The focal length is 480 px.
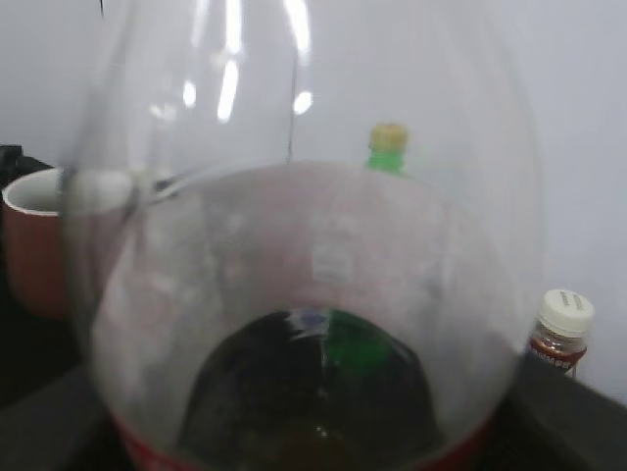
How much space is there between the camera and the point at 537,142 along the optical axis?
1.466ft

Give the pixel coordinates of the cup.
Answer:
(35, 246)
